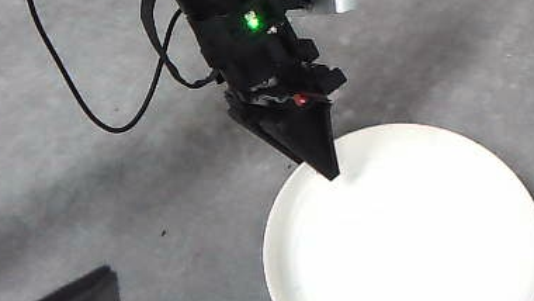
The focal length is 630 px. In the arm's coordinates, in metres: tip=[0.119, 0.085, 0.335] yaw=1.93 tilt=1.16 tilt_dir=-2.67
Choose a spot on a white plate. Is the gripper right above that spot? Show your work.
White plate: at (409, 267)
Going straight down, the gripper lands: below the picture
Offset right in the picture ~ -0.025 m
Offset up in the picture ~ 0.194 m
Picture right, in the arm's axes = (cos(yaw), sin(yaw)) = (cos(1.93), sin(1.93)) = (-0.352, 0.936)
Picture up, in the arm's axes = (-sin(yaw), cos(yaw)) = (-0.936, -0.352)
Move = offset right * picture right + offset up * picture up = -0.025 * (-0.352, 0.936) + 0.194 * (-0.936, -0.352) = (-0.173, -0.092) m
Target = tip + move = (0.119, 0.085) + (-0.173, -0.092) = (-0.054, -0.007) m
Distance to move = sqrt((-0.173)**2 + (-0.092)**2) = 0.196 m
Lined up (within 0.02 m)? 0.196 >= 0.02, so no
